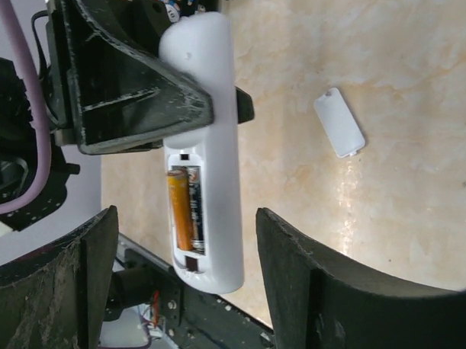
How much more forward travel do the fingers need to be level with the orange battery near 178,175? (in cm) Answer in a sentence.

Only counting the approach direction, the orange battery near 178,175 is forward of the fingertip plane by 2.6 cm.

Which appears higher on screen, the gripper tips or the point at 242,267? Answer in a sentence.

The gripper tips are higher in the image.

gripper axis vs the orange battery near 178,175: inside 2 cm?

Yes.

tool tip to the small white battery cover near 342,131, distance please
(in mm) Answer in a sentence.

The gap from the gripper tips to the small white battery cover near 342,131 is around 201 mm.

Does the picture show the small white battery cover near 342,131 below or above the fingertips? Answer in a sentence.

In the picture, the small white battery cover near 342,131 is above the fingertips.

